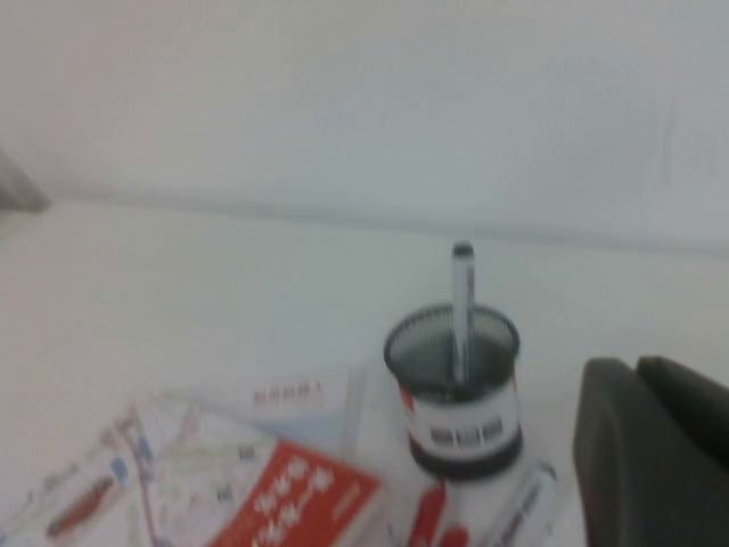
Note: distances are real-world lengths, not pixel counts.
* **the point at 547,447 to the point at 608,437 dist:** 43.8 cm
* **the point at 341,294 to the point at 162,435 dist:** 24.1 cm
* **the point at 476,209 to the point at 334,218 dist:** 18.9 cm
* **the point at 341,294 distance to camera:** 74.0 cm
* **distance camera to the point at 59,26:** 86.4 cm
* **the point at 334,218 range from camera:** 86.1 cm
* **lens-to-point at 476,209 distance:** 76.2 cm
